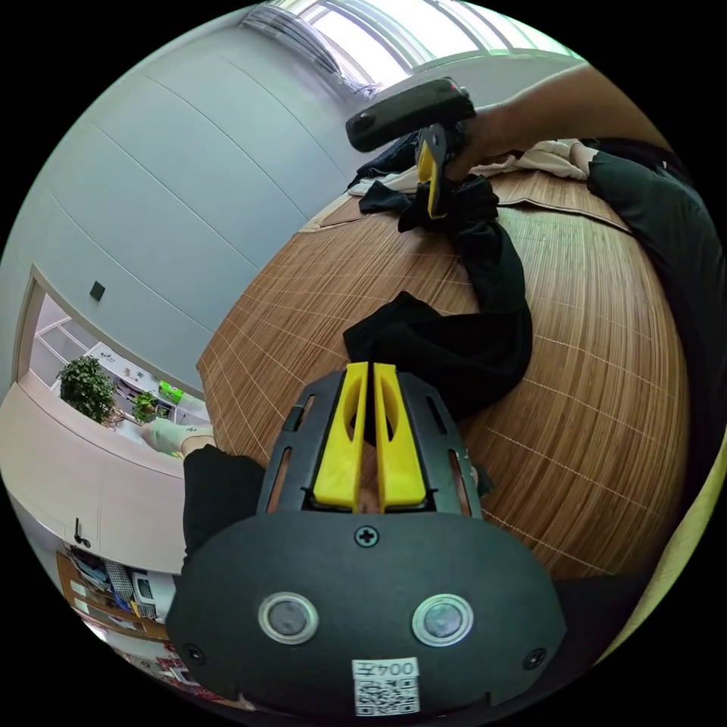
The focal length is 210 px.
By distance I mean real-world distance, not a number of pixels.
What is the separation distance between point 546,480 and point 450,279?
33.7 cm

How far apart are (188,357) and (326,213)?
4.972ft

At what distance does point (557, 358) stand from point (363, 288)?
39.2cm

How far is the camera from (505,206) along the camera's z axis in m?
0.355

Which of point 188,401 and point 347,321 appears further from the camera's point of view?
point 188,401

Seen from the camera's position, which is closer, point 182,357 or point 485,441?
point 485,441

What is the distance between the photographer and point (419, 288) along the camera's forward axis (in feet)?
1.223

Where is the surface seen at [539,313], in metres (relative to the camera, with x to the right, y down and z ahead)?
(0.239, -0.077, 0.236)

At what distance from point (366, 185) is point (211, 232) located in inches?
45.76

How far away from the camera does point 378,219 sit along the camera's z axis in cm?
62.7

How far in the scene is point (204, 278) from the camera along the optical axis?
1.240 meters

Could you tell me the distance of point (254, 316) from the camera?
2.504 ft

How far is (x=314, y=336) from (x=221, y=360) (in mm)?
548

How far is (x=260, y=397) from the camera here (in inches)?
18.79

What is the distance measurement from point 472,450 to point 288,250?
3.831 ft

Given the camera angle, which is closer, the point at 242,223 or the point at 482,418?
the point at 482,418

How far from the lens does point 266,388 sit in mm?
478

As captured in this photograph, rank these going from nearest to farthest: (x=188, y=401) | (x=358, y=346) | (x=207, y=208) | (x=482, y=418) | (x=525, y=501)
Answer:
(x=525, y=501) → (x=482, y=418) → (x=358, y=346) → (x=207, y=208) → (x=188, y=401)

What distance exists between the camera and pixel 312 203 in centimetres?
153.0

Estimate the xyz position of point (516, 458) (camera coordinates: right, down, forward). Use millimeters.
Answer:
(161, 97, 186)

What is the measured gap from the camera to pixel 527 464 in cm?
17.7

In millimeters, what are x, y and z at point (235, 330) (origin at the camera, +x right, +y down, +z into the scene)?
(-574, -164, 816)

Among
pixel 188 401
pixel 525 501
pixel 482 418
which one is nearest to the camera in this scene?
pixel 525 501
